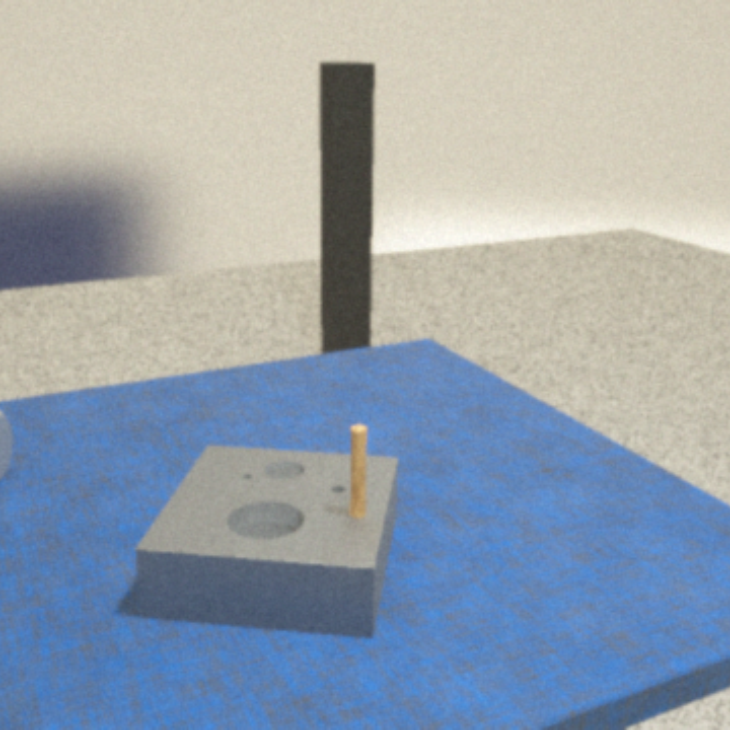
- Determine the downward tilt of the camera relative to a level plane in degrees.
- 20 deg
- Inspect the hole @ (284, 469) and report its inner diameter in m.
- 0.033 m
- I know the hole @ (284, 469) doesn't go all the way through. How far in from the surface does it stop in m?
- 0.006 m
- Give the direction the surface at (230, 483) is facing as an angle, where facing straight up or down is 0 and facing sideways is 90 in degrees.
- 0 deg
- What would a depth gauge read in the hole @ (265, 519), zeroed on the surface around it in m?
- 0.018 m
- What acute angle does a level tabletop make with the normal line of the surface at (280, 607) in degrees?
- 0 deg
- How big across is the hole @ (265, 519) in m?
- 0.055 m
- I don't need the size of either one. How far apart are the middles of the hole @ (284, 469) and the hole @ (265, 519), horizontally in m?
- 0.081 m
